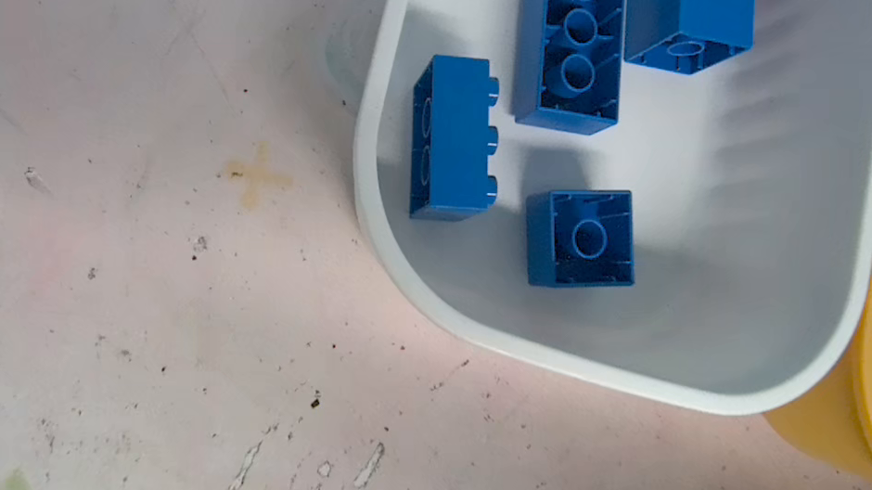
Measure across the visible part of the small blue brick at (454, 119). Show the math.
Physical span ≈ 5.0 cm
Endpoints: (453, 220), (456, 57)
Span in the image = √((456 − 453)² + (220 − 57)²) = 163 px
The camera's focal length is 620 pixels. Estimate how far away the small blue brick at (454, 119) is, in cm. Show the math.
Depth = focal length × physical span / span in the image = 620 × 5.0 / 163 = 19.0 cm
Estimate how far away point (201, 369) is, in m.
0.21
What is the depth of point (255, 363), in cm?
21.7
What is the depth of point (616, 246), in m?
0.22
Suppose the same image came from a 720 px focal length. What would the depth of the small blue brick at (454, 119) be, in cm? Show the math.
Depth = focal length × physical span / span in the image = 720 × 5.0 / 163 = 22.1 cm
